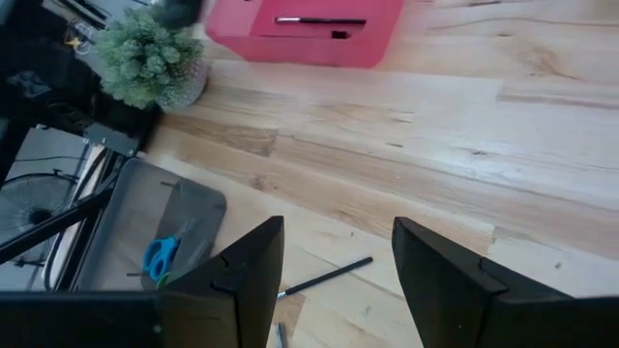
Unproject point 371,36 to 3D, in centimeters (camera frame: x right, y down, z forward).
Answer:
(6.2, -14.2, 31.8)

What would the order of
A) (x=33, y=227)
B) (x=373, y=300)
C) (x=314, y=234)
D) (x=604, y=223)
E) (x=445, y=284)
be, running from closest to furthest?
(x=445, y=284), (x=604, y=223), (x=373, y=300), (x=314, y=234), (x=33, y=227)

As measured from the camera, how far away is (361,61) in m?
0.35

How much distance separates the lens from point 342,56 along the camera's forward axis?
35.4 cm

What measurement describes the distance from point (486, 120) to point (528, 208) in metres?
0.09

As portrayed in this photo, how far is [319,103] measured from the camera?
1.279 ft

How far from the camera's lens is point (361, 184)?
0.34 m

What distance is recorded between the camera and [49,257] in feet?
2.01

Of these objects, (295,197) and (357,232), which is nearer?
(357,232)

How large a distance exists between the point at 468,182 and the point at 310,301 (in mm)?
197

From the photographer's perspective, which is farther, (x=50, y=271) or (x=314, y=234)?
(x=50, y=271)

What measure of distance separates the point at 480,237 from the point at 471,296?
237mm

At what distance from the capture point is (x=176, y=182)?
1.586ft

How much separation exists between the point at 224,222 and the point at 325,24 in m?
0.29

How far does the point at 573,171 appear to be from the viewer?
9.77 inches

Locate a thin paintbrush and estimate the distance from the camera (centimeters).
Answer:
(324, 276), 33.2 centimeters

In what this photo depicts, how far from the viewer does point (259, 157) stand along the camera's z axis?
420 mm

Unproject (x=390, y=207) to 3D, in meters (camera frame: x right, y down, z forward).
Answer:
(0.080, 0.031, 0.315)
